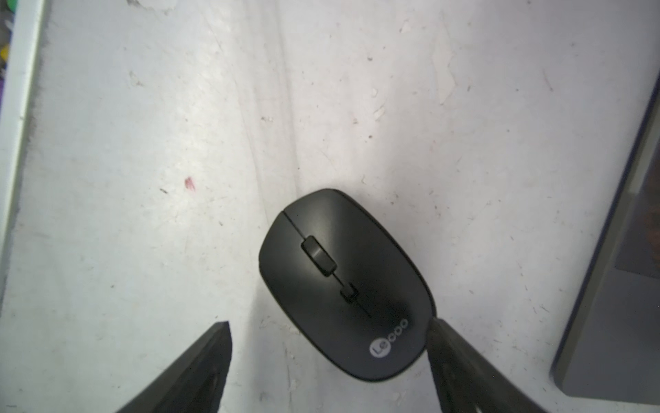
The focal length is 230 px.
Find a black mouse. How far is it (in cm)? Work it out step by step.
Pixel: (344, 281)
Endpoints: (282, 211), (413, 361)
Size in pixels = sqrt((413 - 282)^2 + (361 - 211)^2) = 199 px
True size ≈ 8.6 cm
Depth = focal length * true size / size in pixels = 230 * 8.6 / 199 = 9.9 cm
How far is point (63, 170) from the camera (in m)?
0.099
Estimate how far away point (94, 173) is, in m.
0.101
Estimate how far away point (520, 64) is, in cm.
12.4
